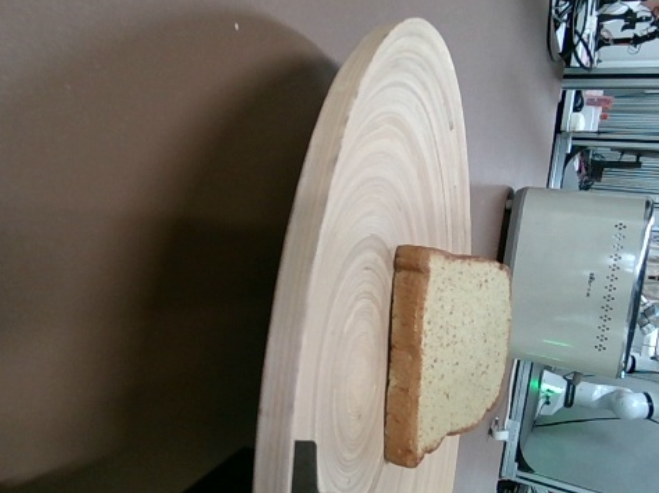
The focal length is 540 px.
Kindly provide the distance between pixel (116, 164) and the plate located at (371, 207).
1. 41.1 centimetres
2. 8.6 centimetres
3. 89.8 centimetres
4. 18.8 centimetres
2. 8.6 centimetres
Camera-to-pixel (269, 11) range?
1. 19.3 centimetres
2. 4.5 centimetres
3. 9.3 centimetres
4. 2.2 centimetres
1. 19.3 centimetres
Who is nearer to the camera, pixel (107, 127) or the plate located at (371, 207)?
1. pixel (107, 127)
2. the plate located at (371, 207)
1. pixel (107, 127)
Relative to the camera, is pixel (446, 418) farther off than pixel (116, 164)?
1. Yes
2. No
1. Yes
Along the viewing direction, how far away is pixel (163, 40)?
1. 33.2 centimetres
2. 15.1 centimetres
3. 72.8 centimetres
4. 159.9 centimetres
2. 15.1 centimetres
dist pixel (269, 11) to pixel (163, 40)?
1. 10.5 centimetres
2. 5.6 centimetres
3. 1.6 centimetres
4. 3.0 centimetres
2. 5.6 centimetres
